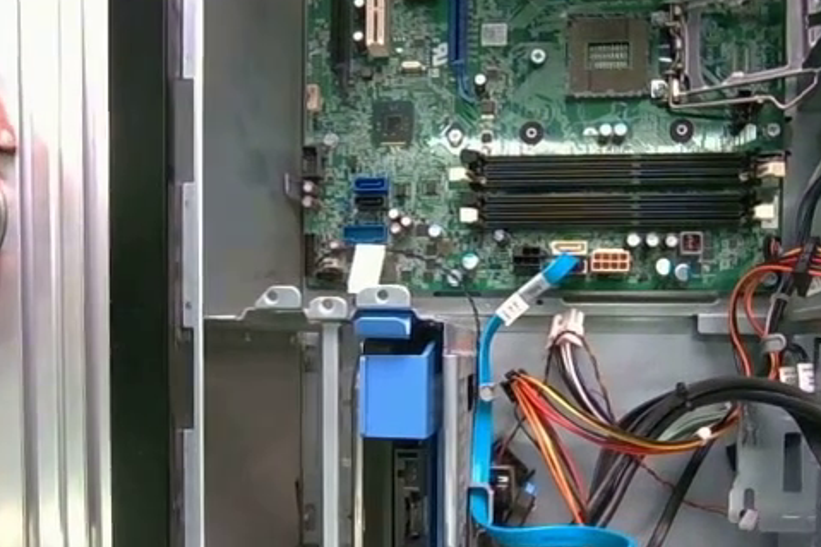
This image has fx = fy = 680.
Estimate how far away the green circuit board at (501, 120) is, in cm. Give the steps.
Real span ≈ 24.0 cm
Edges: (307, 120), (782, 120)
Apparent span = 782 - 307 = 475 px
Distance from the camera = focal length × real span / apparent span = 680 × 24.0 / 475 = 34.4 cm
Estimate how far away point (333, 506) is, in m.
0.219
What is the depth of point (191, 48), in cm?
20.6
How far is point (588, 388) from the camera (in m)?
0.327
